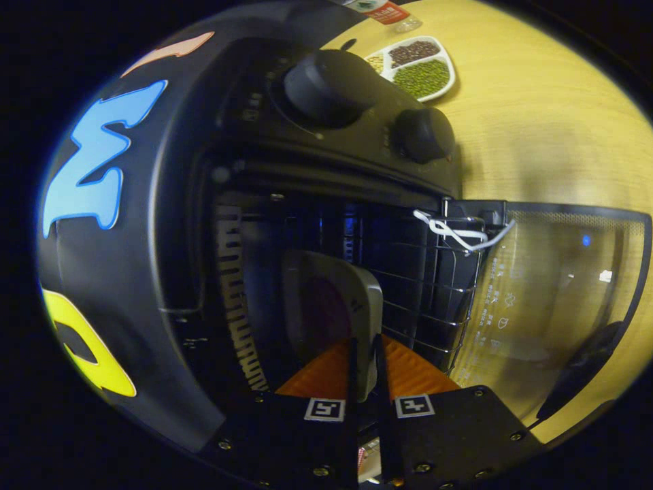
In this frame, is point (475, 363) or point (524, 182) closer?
point (524, 182)

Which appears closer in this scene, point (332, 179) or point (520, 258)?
point (332, 179)

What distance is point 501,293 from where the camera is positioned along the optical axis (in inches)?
4.67

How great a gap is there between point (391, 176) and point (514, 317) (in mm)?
148

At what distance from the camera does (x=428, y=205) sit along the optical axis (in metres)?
0.128

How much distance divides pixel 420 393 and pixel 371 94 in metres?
0.134

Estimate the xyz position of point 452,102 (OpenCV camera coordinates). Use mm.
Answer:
(112, -158, 138)

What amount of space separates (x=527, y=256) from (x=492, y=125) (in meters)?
0.127

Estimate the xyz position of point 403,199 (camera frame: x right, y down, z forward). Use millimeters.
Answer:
(42, -29, 112)

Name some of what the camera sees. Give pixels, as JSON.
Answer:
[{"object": "bottle", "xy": [381, 8]}, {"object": "pale plate", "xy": [323, 306]}, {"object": "wire rack", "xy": [428, 292]}, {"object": "black electric oven", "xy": [146, 204]}, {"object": "wooden table", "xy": [554, 137]}]

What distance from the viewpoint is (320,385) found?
0.075m

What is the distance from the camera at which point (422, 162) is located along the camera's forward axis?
105 mm

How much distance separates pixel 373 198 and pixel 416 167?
0.122 ft

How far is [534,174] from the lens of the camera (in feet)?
0.319

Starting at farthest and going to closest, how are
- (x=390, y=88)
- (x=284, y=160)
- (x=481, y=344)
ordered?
(x=481, y=344) → (x=390, y=88) → (x=284, y=160)

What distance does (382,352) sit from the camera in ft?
0.322

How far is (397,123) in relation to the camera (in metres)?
0.094

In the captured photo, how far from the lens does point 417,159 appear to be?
0.102 metres
